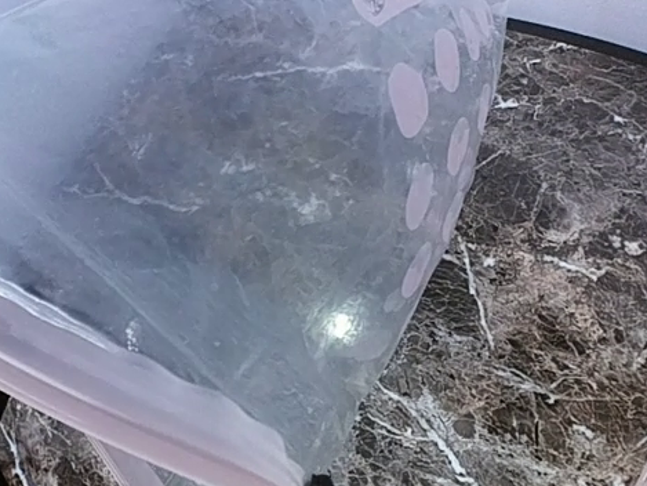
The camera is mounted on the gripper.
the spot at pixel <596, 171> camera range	32 centimeters
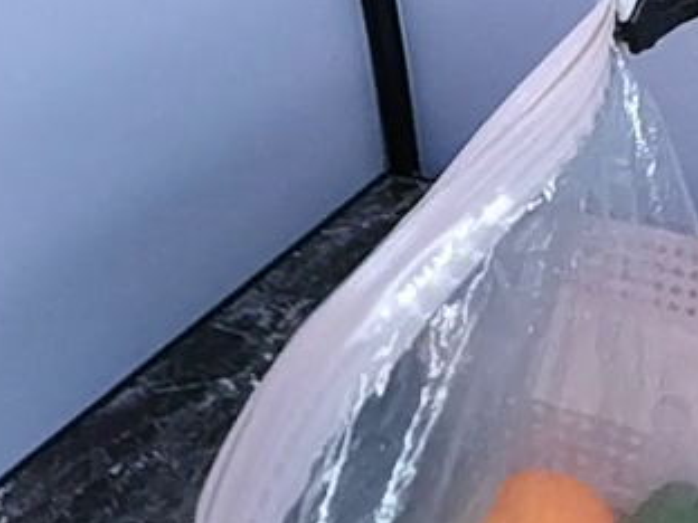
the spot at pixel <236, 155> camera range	73 centimeters
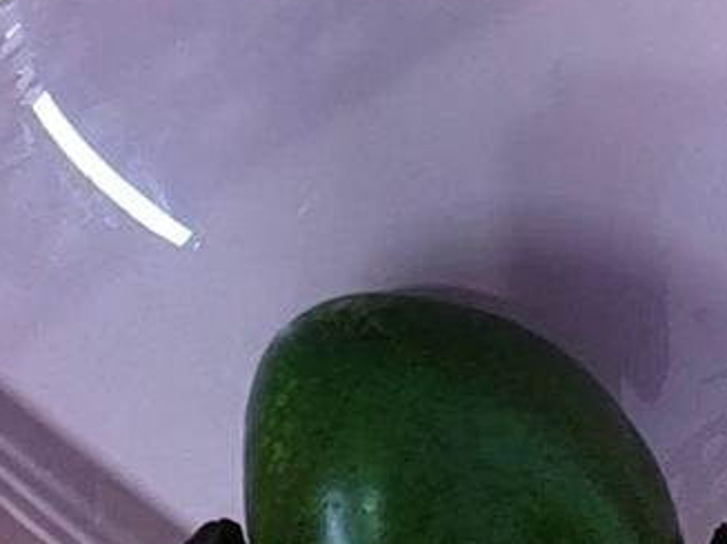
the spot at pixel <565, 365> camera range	8 centimeters
